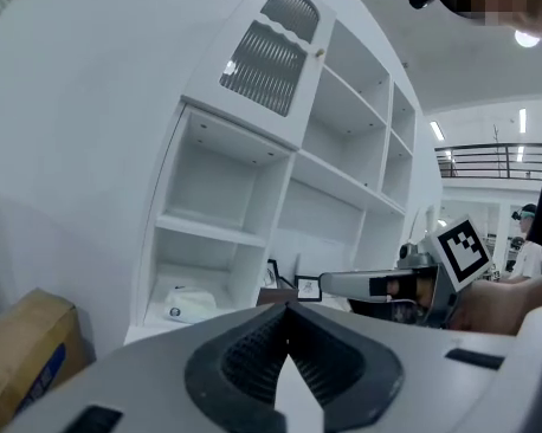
- Quick one: pixel (227, 149) or pixel (237, 165), which is farther out from the camera?
- pixel (237, 165)
- Pixel (393, 153) further away than pixel (386, 111)? Return a boolean.
- true
- Work out how far pixel (227, 149) is from pixel (187, 167).
- approx. 15.0 cm
- Measure pixel (237, 165) to pixel (400, 130), straight line.
- approx. 92.6 cm
- Please determine how far apart pixel (140, 142) and pixel (386, 111) are.
- approx. 93.6 cm
- Find the distance between pixel (140, 142) and the camera.
- approx. 41.8 cm
